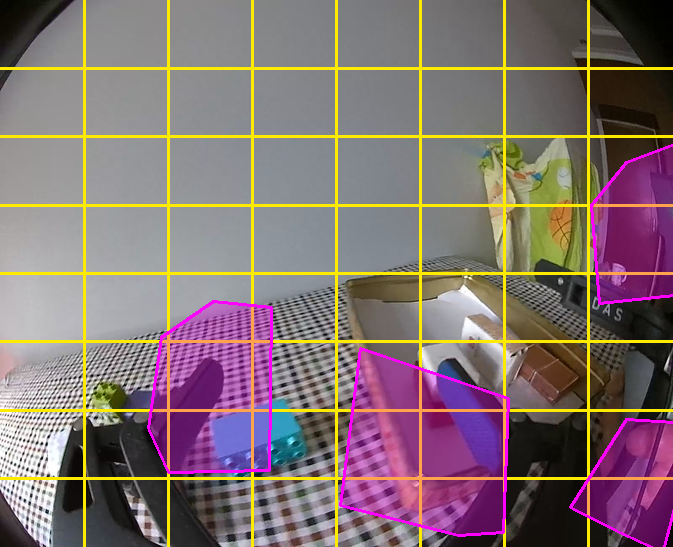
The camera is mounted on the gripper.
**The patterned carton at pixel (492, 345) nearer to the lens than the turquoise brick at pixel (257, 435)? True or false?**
False.

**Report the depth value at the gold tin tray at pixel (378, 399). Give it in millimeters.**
Looks like 177 mm.

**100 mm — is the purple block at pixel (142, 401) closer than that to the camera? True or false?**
False.

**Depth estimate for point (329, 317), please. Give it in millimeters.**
Somewhere near 371 mm.

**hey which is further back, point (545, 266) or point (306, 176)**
The farther one is point (306, 176).

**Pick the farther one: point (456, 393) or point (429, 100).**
I'd go with point (429, 100).

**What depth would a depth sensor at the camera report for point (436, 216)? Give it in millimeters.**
Looks like 539 mm.

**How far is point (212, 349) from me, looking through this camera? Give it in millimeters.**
Maybe 315 mm.

